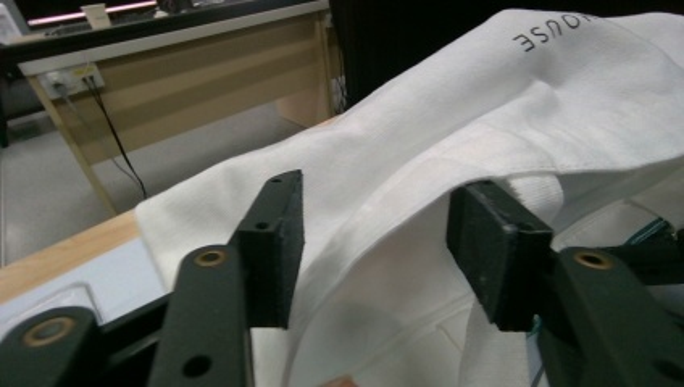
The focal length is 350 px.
The depth of the spot at (196, 36) is 1.33 m.
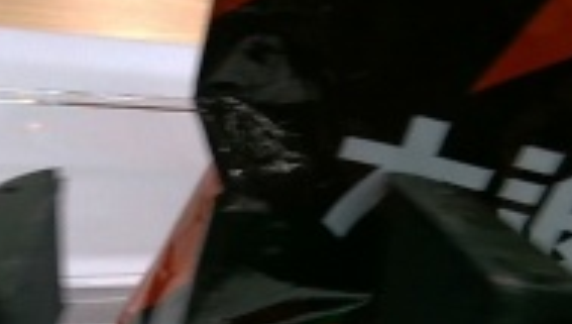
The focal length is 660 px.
The depth of the spot at (174, 131) is 0.29 m.
